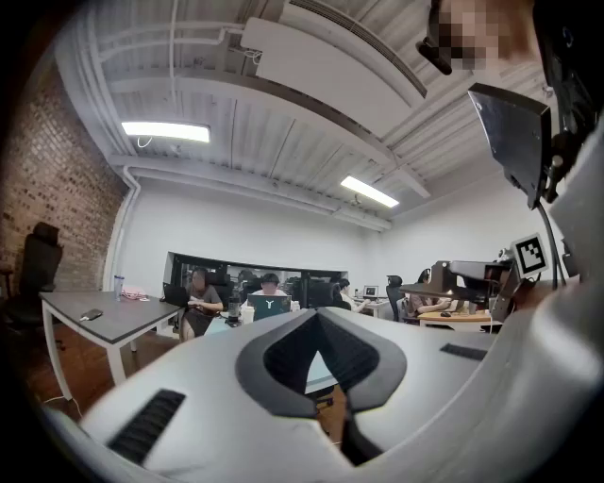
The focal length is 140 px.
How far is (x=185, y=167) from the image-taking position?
4.917ft

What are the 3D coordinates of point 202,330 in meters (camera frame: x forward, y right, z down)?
(1.173, -1.128, 0.992)

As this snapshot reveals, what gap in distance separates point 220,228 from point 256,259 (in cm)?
80.2

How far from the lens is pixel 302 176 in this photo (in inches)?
92.87

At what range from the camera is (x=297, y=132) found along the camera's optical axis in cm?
155.9

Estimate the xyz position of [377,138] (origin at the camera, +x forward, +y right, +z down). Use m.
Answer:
(1.512, 0.911, -1.317)

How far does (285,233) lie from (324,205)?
88.7 cm

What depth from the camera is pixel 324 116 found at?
112.1cm

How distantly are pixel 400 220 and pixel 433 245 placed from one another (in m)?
0.94

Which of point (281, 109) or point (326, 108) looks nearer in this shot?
point (281, 109)

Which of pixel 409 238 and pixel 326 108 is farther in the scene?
pixel 409 238

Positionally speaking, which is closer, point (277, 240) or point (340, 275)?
point (277, 240)

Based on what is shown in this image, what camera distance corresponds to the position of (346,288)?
211.7 cm

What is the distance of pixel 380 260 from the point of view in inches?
124.08

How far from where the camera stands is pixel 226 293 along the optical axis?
1.83m

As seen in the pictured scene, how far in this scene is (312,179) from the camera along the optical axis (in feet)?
7.97

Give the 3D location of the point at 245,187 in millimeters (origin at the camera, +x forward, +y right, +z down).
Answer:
(1975, -920, -783)

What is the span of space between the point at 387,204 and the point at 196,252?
312.9cm

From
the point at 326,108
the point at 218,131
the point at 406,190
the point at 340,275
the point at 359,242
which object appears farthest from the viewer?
the point at 359,242

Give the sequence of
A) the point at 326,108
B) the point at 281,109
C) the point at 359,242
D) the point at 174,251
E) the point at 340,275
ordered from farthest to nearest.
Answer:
the point at 359,242
the point at 340,275
the point at 174,251
the point at 326,108
the point at 281,109

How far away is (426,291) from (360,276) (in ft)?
10.78

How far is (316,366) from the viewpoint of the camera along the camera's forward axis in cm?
51.3

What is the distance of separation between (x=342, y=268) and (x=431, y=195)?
7.746ft
